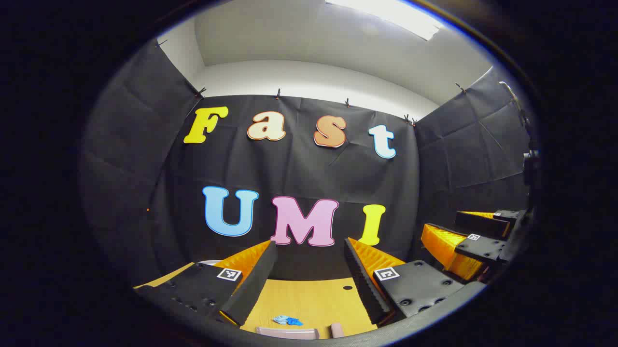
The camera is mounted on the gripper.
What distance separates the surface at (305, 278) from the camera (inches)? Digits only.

21.2

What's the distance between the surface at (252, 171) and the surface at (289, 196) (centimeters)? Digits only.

19.0

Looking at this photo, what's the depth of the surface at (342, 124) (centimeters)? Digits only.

68.8

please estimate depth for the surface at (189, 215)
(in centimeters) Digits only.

52.9

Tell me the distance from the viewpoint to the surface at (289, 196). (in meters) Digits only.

0.598

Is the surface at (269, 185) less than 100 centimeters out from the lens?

yes

